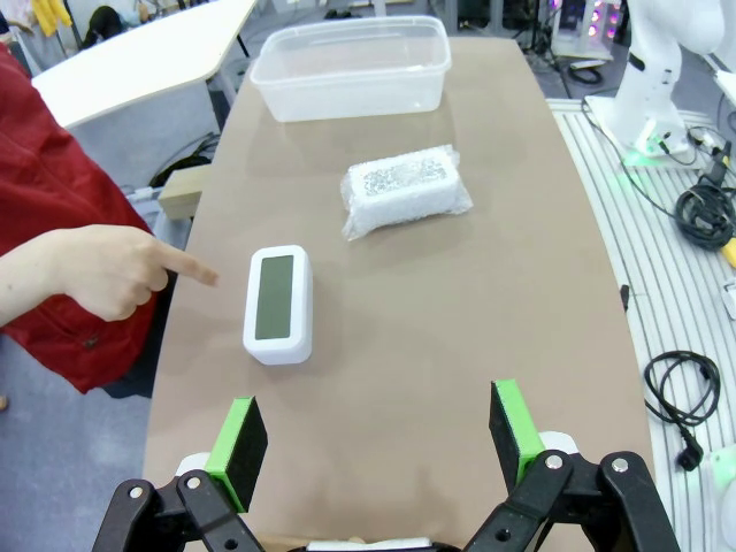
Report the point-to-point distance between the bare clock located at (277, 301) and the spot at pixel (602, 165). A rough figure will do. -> Approx. 71 cm.
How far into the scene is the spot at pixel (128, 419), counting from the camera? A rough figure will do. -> Approx. 141 cm.
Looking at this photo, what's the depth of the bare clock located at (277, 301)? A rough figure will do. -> Approx. 47 cm.
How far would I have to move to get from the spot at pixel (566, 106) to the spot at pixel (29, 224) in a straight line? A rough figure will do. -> Approx. 108 cm.
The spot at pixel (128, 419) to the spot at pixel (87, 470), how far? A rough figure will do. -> Approx. 31 cm.
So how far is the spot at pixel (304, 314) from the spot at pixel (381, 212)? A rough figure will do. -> Approx. 16 cm.
